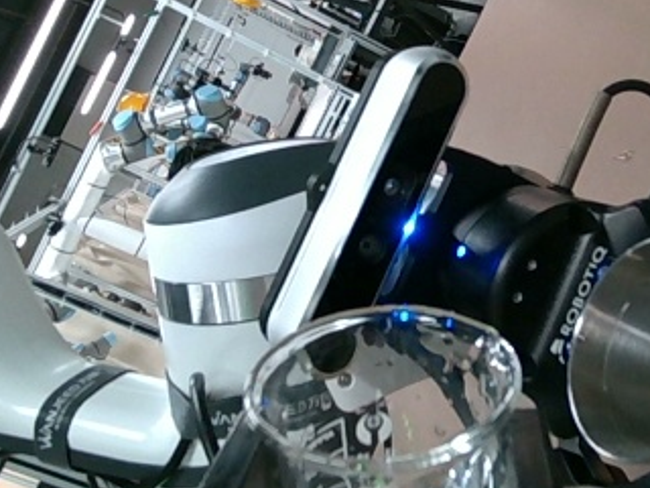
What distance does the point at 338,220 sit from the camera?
0.28 m

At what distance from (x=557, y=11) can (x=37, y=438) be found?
29.64 inches

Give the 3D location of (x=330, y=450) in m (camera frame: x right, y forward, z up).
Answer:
(0.002, 0.167, -0.041)

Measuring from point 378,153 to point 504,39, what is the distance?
2.944 ft

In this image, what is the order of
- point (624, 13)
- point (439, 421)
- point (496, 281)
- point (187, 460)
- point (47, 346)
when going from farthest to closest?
point (624, 13), point (47, 346), point (187, 460), point (496, 281), point (439, 421)

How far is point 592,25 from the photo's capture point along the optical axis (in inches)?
30.71

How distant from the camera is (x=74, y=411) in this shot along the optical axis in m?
0.42

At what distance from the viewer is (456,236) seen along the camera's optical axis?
0.30m

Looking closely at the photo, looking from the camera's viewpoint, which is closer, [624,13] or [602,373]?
[602,373]

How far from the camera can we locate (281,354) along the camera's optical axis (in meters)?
0.16

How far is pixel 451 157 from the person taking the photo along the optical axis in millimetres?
292

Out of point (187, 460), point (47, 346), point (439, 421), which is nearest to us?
point (439, 421)

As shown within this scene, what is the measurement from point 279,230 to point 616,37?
1.627ft

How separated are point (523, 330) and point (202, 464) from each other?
0.606 ft

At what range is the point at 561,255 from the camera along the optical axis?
272 mm

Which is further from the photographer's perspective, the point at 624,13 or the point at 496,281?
the point at 624,13

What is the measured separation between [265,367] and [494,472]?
0.05m

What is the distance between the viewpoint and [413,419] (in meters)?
0.17

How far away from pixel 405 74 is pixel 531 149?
1.860 feet

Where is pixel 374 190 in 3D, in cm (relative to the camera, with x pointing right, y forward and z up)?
(1.8, 27.1, 1.9)

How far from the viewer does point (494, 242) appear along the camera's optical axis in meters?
0.28

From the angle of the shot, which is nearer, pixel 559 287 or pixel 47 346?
pixel 559 287

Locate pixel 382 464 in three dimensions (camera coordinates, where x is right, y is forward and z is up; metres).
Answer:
(0.009, 0.127, -0.034)
